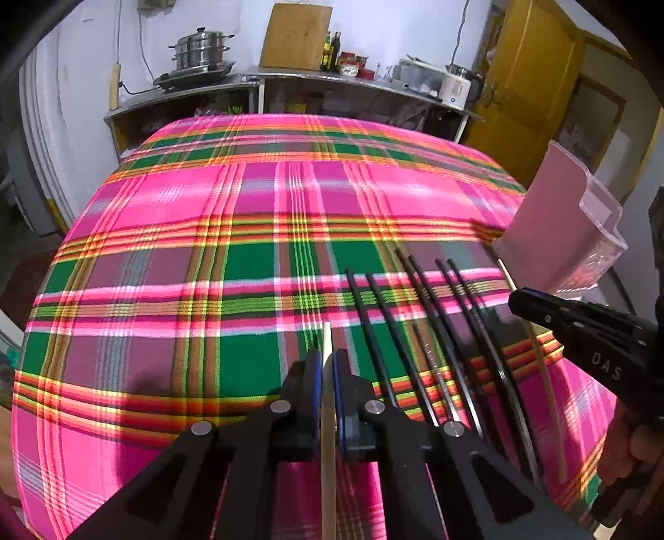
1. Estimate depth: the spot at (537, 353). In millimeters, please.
Approx. 162 mm
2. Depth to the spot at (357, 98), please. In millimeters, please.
Approx. 1148 mm
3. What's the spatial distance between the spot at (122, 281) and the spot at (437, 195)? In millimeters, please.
Approx. 333 mm
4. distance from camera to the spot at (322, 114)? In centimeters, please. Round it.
Approx. 119 cm
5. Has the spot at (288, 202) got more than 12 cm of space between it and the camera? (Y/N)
Y
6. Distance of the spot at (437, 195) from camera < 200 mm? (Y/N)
N
